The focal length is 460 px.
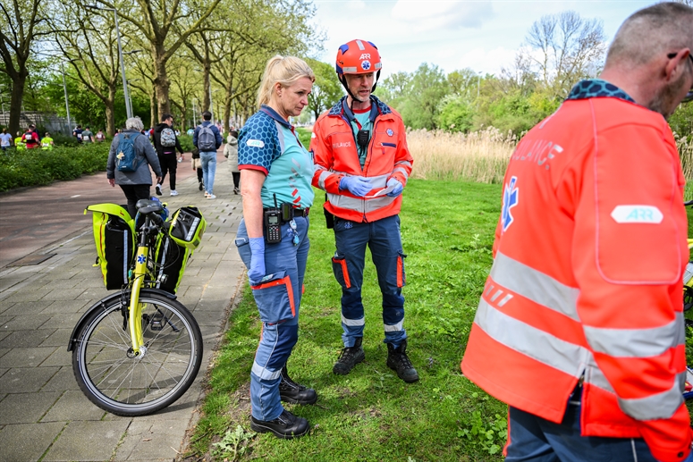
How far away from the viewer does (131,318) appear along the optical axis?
2.88 metres

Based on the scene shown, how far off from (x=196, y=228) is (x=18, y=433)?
5.13ft

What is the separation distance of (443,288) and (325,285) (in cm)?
130

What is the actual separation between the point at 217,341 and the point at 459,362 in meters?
1.97

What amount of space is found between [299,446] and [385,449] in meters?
0.49

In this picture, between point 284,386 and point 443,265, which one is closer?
point 284,386

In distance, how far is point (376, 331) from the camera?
13.0 feet

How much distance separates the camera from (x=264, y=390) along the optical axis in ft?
8.52

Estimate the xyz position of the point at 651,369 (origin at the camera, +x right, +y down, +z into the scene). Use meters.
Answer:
(0.68, 0.31, 1.02)

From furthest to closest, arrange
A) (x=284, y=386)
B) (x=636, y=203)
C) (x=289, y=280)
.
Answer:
(x=284, y=386)
(x=289, y=280)
(x=636, y=203)

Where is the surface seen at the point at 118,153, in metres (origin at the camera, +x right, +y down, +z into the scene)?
(-3.38, -1.15, 6.81)

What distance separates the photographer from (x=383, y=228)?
314 centimetres

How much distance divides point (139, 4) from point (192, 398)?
67.7ft

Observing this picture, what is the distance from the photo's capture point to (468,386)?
3.15m

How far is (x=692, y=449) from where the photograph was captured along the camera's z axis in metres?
1.41

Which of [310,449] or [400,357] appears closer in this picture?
[310,449]

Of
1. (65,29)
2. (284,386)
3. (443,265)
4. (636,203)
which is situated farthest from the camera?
(65,29)

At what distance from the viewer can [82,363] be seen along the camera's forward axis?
2803mm

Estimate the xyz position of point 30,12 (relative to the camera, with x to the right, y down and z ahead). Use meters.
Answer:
(-15.20, -10.51, 22.14)

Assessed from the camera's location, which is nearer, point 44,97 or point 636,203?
point 636,203

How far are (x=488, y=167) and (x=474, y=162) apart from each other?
0.46 metres

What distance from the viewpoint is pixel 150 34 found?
734 inches

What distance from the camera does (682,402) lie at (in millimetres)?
1078
